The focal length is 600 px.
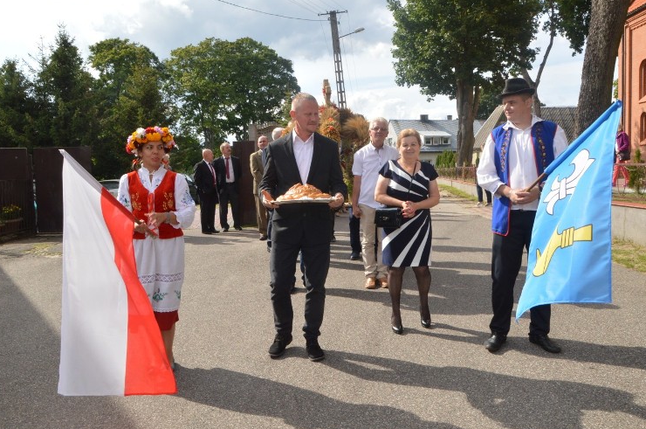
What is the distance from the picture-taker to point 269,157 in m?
5.26

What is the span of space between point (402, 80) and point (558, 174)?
37664 mm

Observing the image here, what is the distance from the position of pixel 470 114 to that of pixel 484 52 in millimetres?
5342

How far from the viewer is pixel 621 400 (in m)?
3.95

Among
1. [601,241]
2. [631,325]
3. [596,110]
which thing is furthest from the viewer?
[596,110]

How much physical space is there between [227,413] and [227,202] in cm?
1177

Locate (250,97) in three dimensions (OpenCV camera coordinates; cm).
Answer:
(-688, -1117, 5747)

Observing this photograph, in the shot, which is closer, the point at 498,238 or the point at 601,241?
the point at 601,241

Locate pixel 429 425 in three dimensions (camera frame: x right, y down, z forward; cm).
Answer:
(65, 128, 368)

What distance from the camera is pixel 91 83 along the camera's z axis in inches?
1285

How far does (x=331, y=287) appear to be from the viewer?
797 cm

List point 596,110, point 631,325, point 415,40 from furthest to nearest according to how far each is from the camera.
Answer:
point 415,40 > point 596,110 > point 631,325

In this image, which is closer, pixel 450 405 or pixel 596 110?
pixel 450 405

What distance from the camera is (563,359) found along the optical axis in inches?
189

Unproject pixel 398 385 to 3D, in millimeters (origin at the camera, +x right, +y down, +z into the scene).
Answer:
(545, 1236, 4365)

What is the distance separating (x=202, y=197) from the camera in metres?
14.9

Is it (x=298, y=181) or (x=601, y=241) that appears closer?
(x=601, y=241)

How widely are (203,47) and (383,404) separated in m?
54.4

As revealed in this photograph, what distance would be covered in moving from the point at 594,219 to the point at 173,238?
9.80 feet

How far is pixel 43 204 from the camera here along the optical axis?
1526cm

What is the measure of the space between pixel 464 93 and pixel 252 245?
3009 centimetres

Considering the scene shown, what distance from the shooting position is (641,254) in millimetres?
9495

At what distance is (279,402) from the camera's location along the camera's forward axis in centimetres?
412
